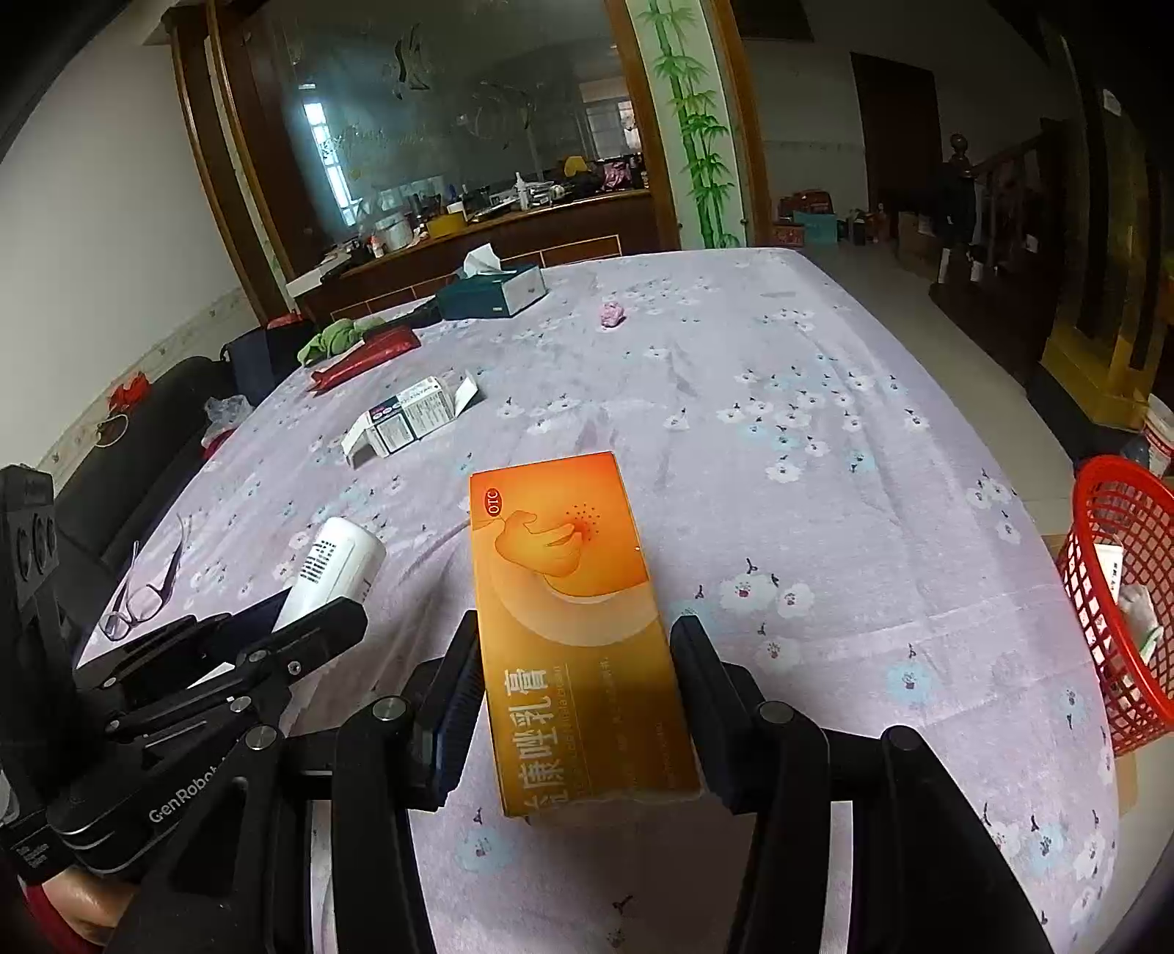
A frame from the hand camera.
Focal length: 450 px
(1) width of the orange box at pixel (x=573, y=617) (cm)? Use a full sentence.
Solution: Width-wise, the orange box at pixel (x=573, y=617) comes in at 4.4 centimetres.
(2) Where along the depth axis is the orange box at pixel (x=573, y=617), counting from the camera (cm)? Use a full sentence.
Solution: The orange box at pixel (x=573, y=617) appears at a camera distance of 10.8 centimetres.
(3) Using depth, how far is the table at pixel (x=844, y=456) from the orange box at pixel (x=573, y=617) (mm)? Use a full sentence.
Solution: The estimated distance from the orange box at pixel (x=573, y=617) to the table at pixel (x=844, y=456) is 226 millimetres.
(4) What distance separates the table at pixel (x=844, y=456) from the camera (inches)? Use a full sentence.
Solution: The table at pixel (x=844, y=456) lies at roughly 9.7 inches from the camera.
